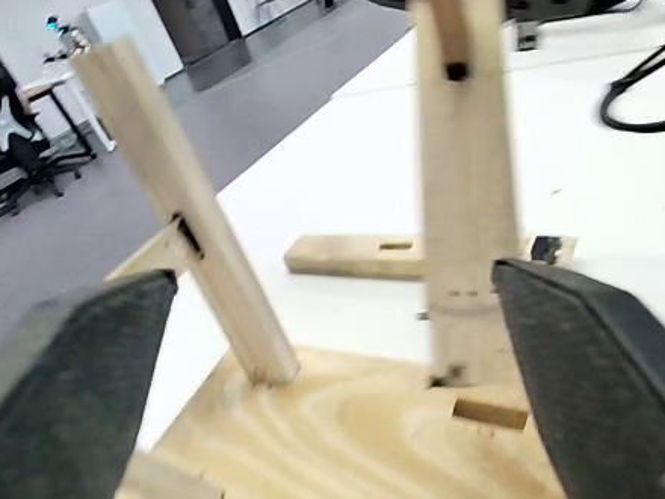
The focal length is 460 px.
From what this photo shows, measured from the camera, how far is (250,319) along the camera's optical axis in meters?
0.283

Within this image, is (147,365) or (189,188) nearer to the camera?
(147,365)

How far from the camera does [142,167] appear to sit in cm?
23.5

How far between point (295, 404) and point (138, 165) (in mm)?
172

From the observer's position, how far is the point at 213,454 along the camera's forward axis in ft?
0.891

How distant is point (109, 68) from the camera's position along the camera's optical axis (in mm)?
206

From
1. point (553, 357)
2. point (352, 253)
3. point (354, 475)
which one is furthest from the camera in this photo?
point (352, 253)

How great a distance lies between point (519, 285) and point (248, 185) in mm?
589

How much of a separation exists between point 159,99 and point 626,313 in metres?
0.218

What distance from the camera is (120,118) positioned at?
220mm

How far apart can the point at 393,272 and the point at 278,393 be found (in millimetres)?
147

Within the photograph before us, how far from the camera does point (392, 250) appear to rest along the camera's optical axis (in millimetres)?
397

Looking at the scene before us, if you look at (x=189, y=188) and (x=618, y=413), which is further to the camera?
(x=189, y=188)

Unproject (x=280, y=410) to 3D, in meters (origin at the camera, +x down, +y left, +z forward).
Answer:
(0.102, 0.033, 0.286)

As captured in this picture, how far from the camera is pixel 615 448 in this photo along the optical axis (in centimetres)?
6.3

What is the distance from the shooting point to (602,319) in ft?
0.221

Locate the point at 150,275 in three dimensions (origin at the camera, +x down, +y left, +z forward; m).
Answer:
(0.005, 0.036, 0.088)

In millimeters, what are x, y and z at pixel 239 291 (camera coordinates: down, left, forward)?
(25, 56, 272)

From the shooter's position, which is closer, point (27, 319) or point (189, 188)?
point (27, 319)

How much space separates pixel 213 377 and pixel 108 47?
0.221 m

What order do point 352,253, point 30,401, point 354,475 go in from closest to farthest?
point 30,401 < point 354,475 < point 352,253

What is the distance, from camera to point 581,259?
0.350 m
